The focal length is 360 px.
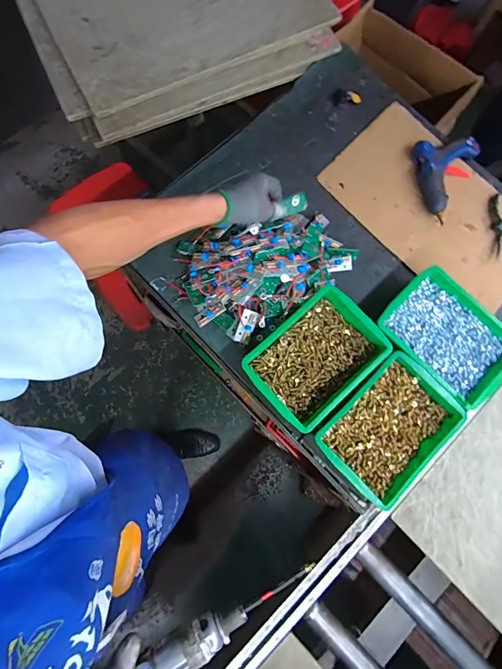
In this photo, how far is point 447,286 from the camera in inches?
28.82

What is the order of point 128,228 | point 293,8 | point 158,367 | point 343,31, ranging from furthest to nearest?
point 158,367 > point 343,31 > point 293,8 > point 128,228

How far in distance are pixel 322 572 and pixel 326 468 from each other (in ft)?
0.615

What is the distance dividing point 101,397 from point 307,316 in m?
1.018

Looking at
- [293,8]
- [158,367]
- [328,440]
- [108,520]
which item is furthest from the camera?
[158,367]

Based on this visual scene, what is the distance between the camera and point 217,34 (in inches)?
31.05

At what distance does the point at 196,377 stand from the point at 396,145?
1050mm

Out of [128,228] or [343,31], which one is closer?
[128,228]

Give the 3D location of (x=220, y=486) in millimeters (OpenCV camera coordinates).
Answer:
(-120, 589, 1414)

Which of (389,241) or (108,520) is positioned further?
(389,241)

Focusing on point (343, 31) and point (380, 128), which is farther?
point (343, 31)

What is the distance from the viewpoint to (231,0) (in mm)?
803

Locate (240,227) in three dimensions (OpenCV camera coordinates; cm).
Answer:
(-2.2, -22.4, 75.9)

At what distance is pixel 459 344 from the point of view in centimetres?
73.2

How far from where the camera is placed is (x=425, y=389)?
698mm

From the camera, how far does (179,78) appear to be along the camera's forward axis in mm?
766

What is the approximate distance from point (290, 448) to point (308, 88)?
0.921m

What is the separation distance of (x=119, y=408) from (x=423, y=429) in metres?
1.125

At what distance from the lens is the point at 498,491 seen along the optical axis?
0.714 meters

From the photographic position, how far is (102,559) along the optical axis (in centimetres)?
34.8

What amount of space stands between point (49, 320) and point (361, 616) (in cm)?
102.2

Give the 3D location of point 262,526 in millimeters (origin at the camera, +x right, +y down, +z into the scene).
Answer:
(43, 711, 1343)

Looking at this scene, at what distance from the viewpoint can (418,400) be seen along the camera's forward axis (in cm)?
70.2
